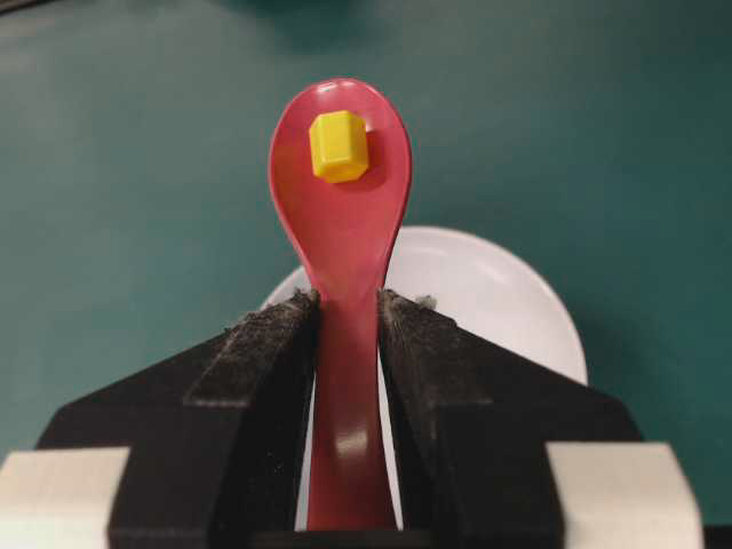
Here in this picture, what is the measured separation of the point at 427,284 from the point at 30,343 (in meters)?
0.243

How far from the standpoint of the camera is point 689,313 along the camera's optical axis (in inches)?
14.98

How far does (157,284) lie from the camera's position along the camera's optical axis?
1.472 ft

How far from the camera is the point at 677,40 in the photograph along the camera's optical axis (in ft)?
1.537

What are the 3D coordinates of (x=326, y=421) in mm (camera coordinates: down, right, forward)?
(30, -8, 162)

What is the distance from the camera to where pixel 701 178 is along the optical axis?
1.369 ft

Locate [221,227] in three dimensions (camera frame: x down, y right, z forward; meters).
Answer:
(-0.036, -0.087, 0.461)

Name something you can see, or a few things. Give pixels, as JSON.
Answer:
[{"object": "yellow hexagonal prism block", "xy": [340, 145]}]

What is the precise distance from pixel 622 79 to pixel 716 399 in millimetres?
210

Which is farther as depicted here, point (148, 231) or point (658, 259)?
point (148, 231)

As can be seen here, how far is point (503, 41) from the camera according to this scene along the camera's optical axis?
494 mm

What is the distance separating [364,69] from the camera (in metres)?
0.503

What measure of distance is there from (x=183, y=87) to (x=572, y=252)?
29.5 centimetres

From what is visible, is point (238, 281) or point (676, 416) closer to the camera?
point (676, 416)

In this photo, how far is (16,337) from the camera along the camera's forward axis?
0.448 m

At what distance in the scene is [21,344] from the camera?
445 millimetres

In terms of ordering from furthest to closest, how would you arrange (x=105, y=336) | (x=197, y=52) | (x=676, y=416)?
1. (x=197, y=52)
2. (x=105, y=336)
3. (x=676, y=416)

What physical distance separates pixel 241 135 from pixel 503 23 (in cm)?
19.2
